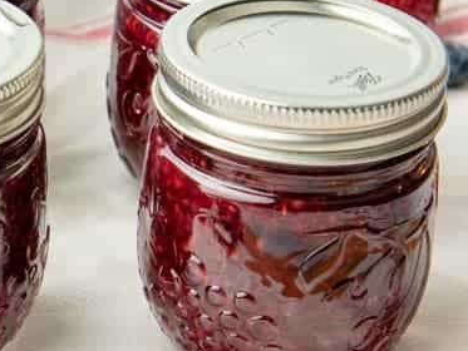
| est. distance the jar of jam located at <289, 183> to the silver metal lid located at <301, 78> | 1.2 inches. |
